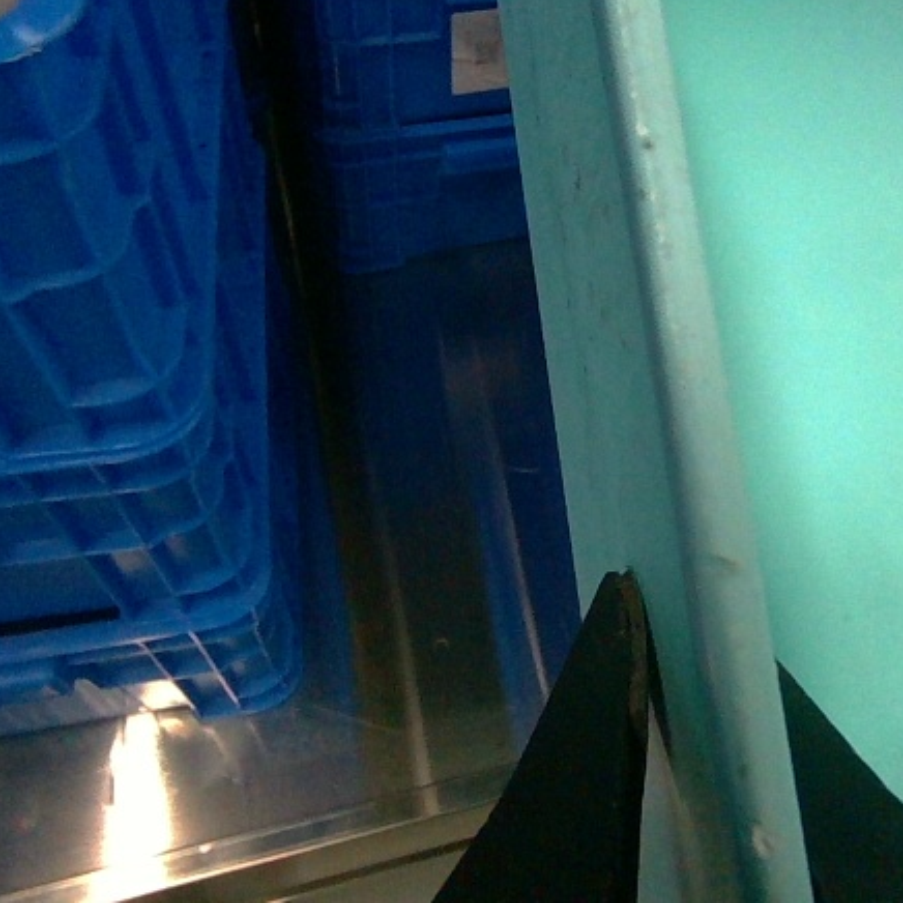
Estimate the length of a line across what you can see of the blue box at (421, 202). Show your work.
Actual size ≈ 10.4 cm
Opposite edges: (411, 127), (428, 250)
Size in the image = sqrt((428 - 411)^2 + (250 - 127)^2) = 124 px
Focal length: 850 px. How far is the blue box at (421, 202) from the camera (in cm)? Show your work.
Depth = focal length * actual size / size in the image = 850 * 10.4 / 124 = 71.3 cm
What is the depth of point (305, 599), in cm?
53.7
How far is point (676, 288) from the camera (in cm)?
6.3
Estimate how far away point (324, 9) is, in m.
0.53
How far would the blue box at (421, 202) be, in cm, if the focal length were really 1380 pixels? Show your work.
Depth = focal length * actual size / size in the image = 1380 * 10.4 / 124 = 115.7 cm
